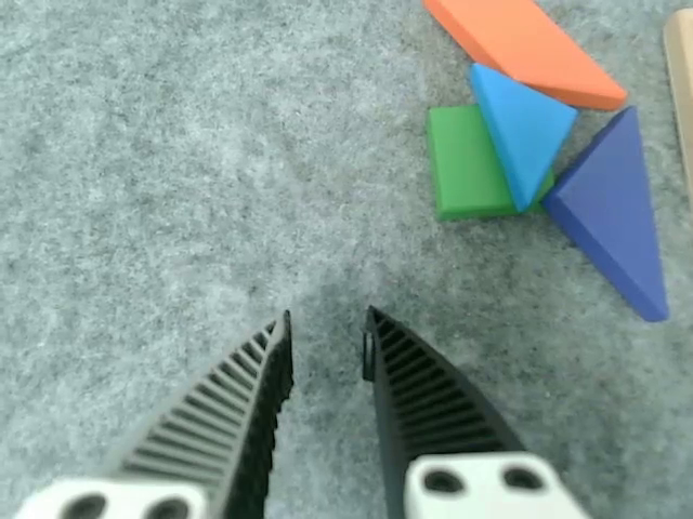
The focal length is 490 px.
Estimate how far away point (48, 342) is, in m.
0.149
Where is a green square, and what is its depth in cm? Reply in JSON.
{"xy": [463, 163], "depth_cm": 14.3}
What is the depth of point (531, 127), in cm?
13.6
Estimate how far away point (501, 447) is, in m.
0.083
